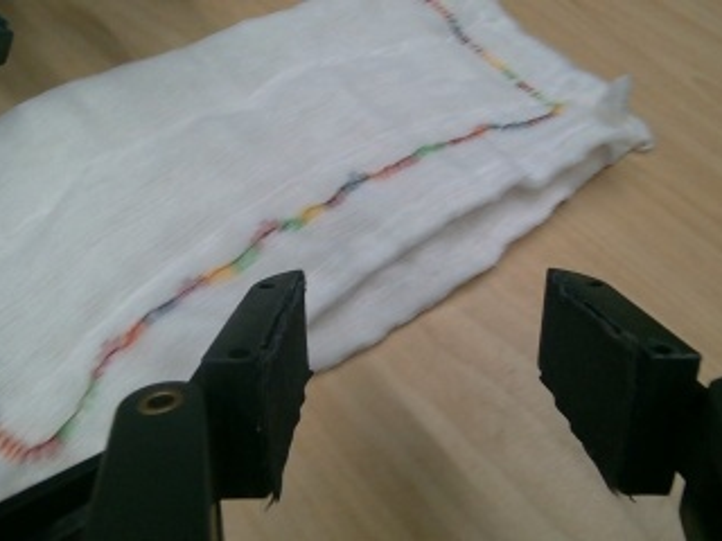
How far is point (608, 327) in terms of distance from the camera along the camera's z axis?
7.2 centimetres

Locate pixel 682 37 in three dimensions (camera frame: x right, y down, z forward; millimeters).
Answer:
(163, -119, 240)

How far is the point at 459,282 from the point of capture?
164 mm

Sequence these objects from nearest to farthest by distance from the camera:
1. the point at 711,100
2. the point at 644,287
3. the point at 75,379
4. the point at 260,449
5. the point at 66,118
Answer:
1. the point at 260,449
2. the point at 75,379
3. the point at 644,287
4. the point at 66,118
5. the point at 711,100

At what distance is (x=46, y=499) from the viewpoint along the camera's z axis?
0.196 ft

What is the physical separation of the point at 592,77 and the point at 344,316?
160 mm

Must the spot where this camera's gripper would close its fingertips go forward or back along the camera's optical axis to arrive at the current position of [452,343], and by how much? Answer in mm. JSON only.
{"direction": "forward", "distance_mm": 41}

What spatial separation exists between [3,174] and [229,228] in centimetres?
8.6

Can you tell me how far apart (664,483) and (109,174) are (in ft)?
0.61

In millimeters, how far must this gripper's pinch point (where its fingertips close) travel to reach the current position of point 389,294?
49

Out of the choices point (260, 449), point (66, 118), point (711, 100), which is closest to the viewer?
point (260, 449)

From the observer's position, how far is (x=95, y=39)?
0.729 feet

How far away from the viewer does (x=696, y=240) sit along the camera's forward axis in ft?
0.58

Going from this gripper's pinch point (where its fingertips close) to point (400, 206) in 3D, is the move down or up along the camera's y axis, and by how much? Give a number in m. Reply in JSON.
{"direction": "up", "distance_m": 0.030}

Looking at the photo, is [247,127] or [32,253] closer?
[32,253]

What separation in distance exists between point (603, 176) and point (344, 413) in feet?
0.45

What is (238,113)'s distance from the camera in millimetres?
199

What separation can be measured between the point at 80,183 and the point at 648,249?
0.21m

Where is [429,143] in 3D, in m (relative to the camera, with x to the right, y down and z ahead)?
(0.028, -0.051, 0.195)

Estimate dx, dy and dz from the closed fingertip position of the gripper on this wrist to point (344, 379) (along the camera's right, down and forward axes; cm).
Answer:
(-1.9, 2.6, 3.4)

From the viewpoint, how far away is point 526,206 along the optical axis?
0.594 ft

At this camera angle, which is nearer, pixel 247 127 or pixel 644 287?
pixel 644 287

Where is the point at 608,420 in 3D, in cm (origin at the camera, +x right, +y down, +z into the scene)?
(3.7, 2.2, 7.1)

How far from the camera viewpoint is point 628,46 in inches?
9.23

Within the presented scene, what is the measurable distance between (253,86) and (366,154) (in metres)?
0.06

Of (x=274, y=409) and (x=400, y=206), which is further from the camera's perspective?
(x=400, y=206)

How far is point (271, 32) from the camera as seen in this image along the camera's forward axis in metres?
0.23
